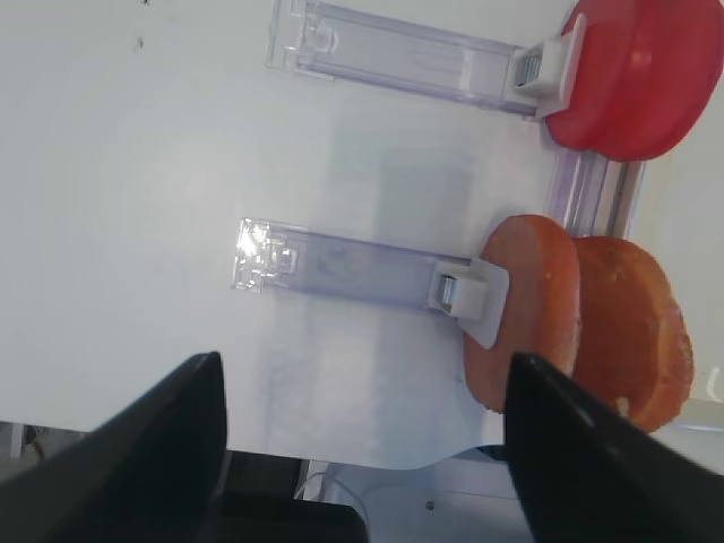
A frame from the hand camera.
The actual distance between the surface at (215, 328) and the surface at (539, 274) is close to 0.17 meters.
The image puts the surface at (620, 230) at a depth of 0.31 meters.
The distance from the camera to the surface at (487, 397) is 0.26 meters.
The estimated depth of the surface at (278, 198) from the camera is 0.29 meters.
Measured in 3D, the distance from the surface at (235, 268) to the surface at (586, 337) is 0.18 meters.
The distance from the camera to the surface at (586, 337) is 0.26 meters.
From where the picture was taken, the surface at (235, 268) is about 0.30 meters away.
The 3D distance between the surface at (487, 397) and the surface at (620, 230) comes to 0.13 meters.
